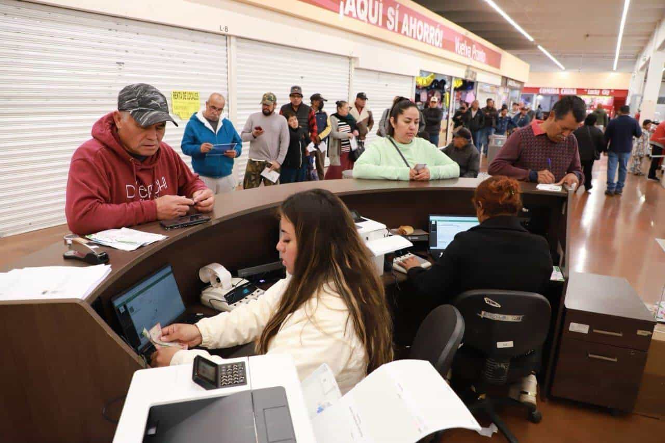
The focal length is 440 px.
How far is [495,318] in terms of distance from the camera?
6.79ft

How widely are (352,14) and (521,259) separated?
7.74m

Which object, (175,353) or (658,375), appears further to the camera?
(658,375)

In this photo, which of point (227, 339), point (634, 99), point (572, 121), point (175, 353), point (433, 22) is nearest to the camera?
point (175, 353)

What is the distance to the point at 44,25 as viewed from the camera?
4391mm

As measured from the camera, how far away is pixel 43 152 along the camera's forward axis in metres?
4.66

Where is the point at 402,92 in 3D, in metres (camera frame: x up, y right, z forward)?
(3.53, 1.93, 11.93)

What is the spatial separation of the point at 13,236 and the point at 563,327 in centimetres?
506

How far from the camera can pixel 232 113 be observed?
264 inches

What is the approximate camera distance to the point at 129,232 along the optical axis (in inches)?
66.1

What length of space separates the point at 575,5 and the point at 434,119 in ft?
17.2

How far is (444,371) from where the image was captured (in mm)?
1355

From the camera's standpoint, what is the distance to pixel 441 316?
1554 millimetres

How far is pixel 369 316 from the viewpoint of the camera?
138cm

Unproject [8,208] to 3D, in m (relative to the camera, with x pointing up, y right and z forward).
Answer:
(0.14, -3.31, 4.45)

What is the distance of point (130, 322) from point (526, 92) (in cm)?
3496

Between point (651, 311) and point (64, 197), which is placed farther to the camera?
point (64, 197)

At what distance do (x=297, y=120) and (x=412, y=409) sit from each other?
521 centimetres

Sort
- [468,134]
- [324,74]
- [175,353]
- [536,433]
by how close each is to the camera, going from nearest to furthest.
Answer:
1. [175,353]
2. [536,433]
3. [468,134]
4. [324,74]

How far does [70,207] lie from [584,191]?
9469 mm

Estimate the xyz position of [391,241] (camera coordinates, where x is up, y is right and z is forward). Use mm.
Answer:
(-111, 328, 2426)

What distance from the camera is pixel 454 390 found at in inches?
104

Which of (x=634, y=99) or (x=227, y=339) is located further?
(x=634, y=99)
